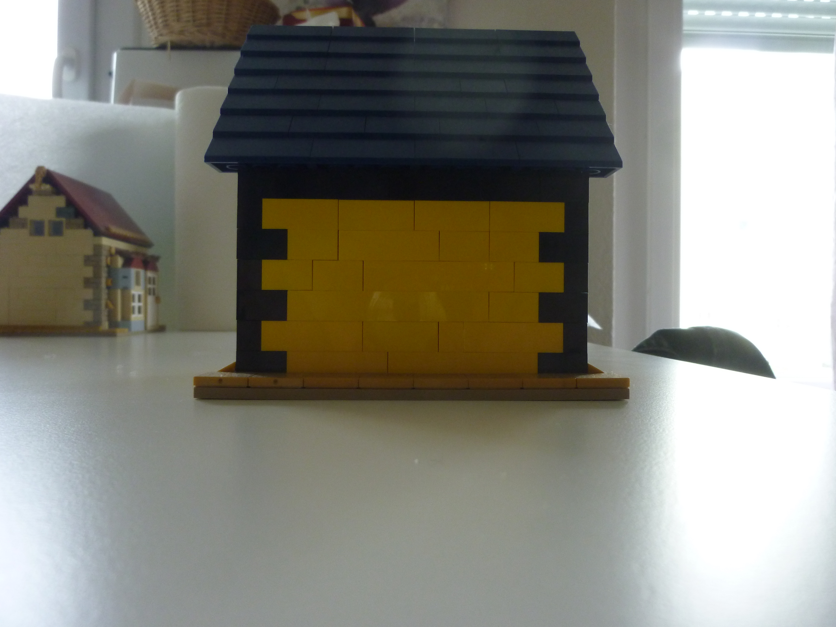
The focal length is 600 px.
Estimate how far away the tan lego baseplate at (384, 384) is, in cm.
24.1
